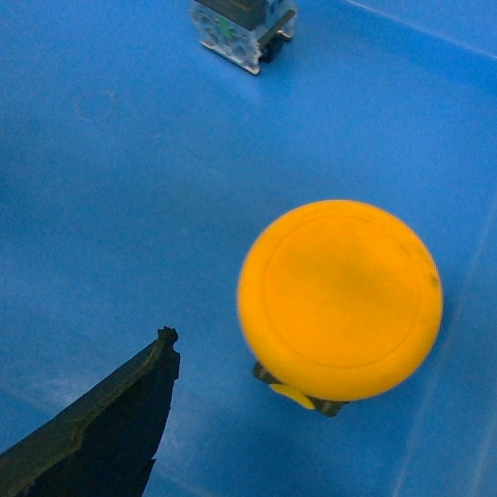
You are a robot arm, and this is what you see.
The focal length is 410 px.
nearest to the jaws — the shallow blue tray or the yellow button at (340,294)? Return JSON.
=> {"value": "yellow button"}
